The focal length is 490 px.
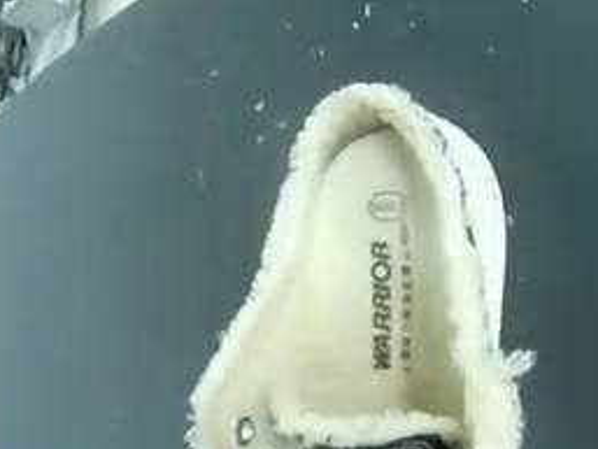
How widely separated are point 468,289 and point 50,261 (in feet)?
1.125

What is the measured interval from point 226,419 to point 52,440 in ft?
1.071

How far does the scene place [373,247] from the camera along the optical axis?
0.184m

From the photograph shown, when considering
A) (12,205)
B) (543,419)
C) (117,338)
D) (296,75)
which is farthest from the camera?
(12,205)

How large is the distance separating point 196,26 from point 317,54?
0.097 metres

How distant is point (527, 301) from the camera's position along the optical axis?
18.0 centimetres

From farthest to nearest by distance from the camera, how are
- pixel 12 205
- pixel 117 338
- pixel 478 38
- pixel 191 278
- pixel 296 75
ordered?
pixel 12 205 > pixel 117 338 > pixel 191 278 > pixel 296 75 > pixel 478 38

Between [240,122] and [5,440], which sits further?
[5,440]

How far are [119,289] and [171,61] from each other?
0.156m

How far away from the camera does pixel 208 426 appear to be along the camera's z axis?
0.132 m

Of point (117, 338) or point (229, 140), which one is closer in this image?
point (229, 140)

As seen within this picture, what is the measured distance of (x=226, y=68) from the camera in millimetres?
276

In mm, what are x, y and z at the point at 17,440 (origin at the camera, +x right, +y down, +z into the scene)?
(-288, 208, 405)

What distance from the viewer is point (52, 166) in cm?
37.8

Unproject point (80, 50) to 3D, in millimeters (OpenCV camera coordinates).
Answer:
(-177, -158, 373)

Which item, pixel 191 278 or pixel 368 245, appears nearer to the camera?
pixel 368 245

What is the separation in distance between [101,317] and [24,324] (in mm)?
132

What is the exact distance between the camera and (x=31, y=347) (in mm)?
385

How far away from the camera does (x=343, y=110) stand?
7.14 inches

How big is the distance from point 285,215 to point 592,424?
14.6 cm

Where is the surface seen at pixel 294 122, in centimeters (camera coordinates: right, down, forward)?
(-0.2, -5.2, 24.7)

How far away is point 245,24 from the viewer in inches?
10.69

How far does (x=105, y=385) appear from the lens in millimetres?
319
